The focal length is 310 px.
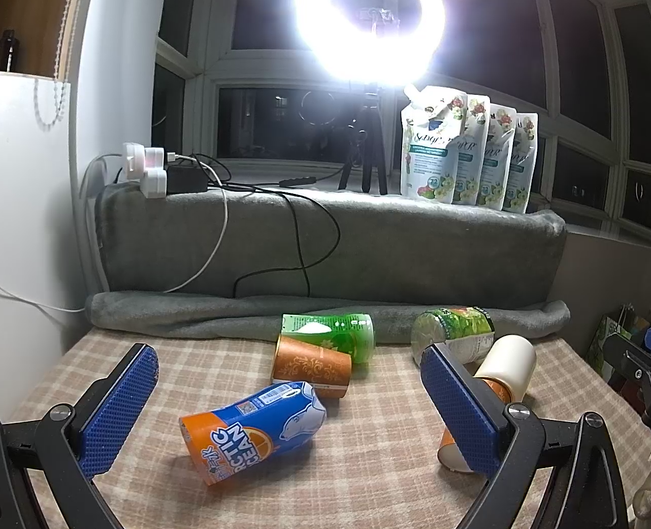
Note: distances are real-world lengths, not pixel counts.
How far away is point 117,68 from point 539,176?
167.3cm

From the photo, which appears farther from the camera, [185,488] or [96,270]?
[96,270]

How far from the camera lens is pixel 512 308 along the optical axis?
0.508m

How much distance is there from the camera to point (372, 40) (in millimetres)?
425

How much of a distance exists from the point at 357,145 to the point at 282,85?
72.2cm

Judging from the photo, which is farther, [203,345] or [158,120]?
[158,120]

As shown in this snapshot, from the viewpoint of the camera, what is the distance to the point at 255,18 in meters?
0.881

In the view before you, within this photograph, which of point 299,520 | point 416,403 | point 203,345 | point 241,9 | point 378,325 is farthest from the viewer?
point 241,9

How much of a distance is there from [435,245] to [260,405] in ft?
1.097

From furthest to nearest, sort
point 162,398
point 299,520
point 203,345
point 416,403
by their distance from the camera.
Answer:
point 203,345 > point 416,403 > point 162,398 > point 299,520

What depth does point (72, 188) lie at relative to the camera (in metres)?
0.366

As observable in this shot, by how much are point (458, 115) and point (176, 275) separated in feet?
1.804

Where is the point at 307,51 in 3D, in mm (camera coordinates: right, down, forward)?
(-43, -772, 944)

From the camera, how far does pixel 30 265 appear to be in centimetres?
28.2

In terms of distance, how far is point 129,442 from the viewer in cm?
22.1

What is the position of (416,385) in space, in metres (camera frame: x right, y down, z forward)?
(0.117, 0.152, 0.364)

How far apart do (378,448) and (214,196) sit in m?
0.368

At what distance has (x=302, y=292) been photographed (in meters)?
0.451

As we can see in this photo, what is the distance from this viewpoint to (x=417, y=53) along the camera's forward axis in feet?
1.428

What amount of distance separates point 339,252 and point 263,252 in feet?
0.343

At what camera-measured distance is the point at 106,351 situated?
1.105ft

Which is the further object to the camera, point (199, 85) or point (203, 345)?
point (199, 85)

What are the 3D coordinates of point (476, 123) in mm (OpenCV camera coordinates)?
(295, -263, 506)
